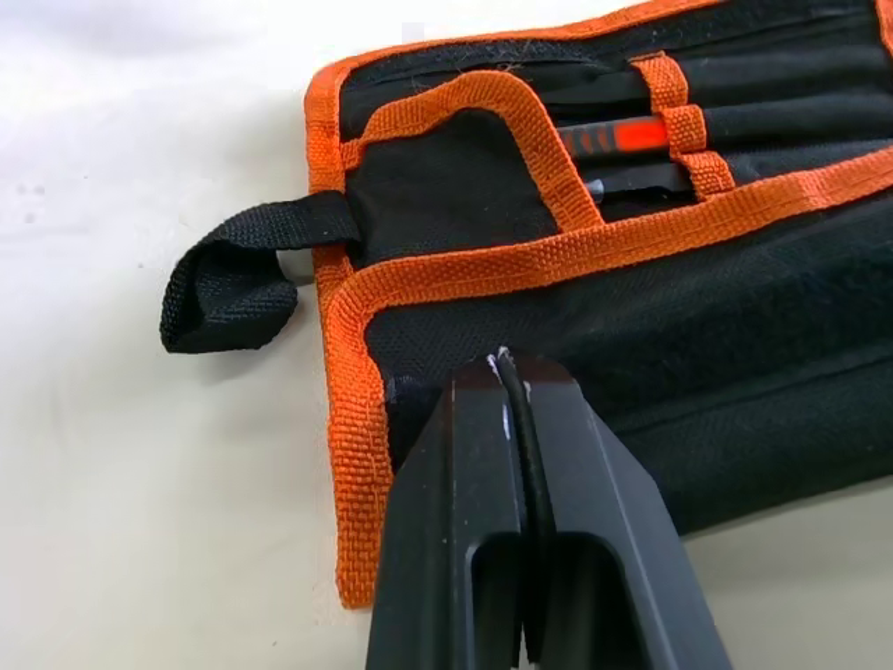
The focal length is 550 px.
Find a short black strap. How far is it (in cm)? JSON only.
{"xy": [230, 299], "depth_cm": 10.9}
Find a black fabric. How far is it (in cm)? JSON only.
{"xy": [736, 356], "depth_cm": 9.8}
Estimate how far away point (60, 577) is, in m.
0.091
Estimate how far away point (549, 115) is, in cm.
14.5
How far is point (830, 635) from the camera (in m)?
0.080
